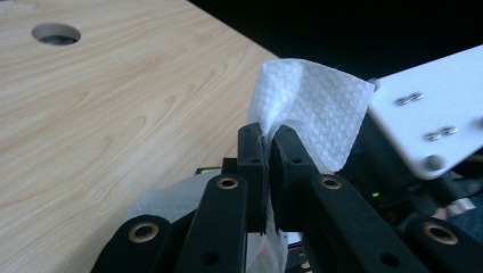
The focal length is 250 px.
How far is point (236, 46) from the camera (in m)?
0.423
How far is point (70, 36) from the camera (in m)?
0.322
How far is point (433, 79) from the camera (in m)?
0.116
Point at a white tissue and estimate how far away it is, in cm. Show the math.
Pixel: (311, 98)
Opposite edges: (254, 92), (358, 131)
Span in the image = sqrt((358 - 254)**2 + (131 - 92)**2) = 111 px
Real span ~ 4.9 cm
Distance from the camera = focal length * real span / span in the image = 250 * 4.9 / 111 = 11.0 cm
